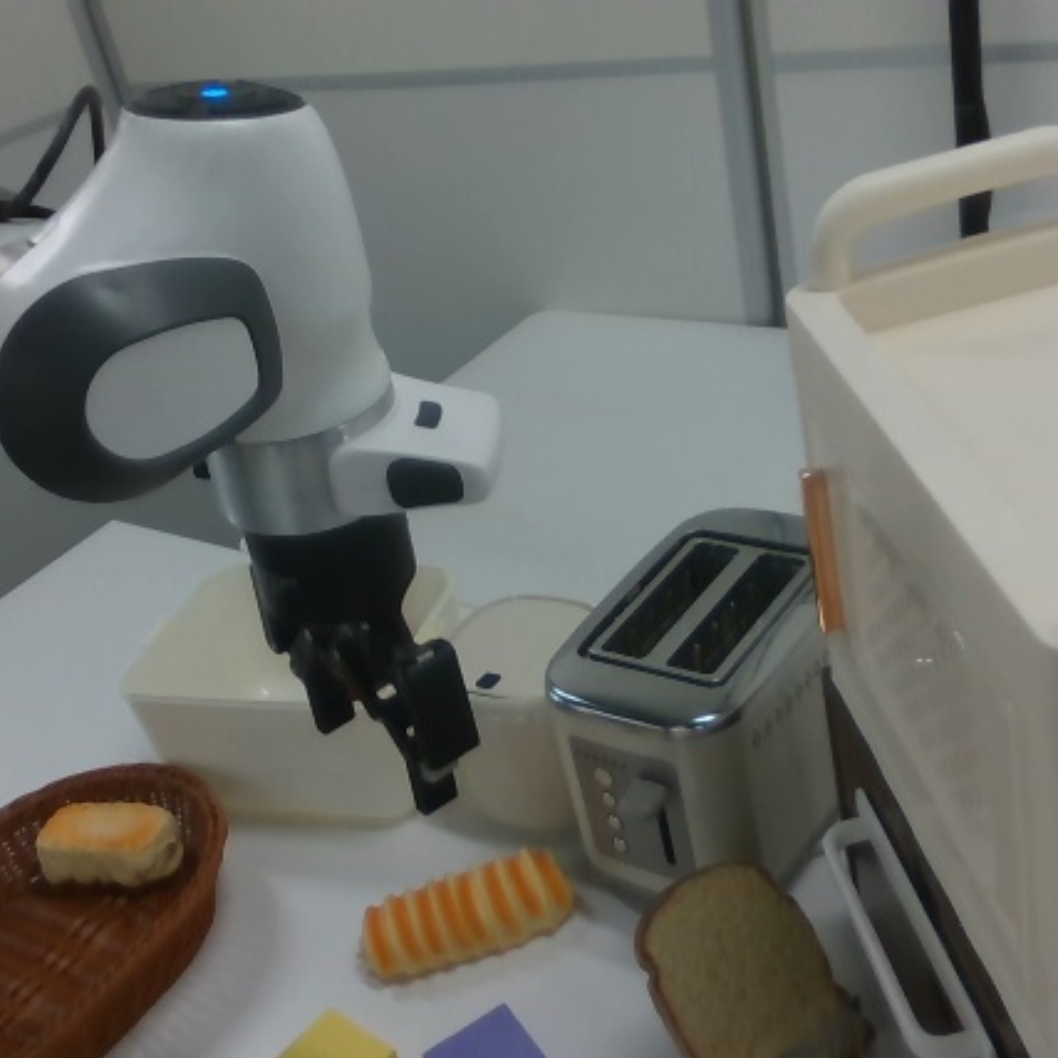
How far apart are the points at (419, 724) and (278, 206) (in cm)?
24.0
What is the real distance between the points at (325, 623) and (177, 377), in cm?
16.4
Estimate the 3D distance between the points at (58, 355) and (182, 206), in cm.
7.4
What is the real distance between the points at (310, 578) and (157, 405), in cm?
13.9
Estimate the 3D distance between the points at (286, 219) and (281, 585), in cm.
17.3
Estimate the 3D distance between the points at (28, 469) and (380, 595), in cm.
18.3
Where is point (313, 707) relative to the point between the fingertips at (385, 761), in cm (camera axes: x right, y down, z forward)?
-3.9, -2.7, 1.5
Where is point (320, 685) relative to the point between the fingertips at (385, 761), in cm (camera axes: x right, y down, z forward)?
-3.4, -3.9, 1.1
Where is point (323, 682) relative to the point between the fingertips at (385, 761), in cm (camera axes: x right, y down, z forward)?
-3.3, -4.0, 1.1
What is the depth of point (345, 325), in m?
0.61
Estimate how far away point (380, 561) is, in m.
0.67
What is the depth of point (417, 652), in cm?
67.9
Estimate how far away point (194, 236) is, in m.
0.55
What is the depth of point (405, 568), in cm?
68.8
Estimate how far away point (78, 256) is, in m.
0.54
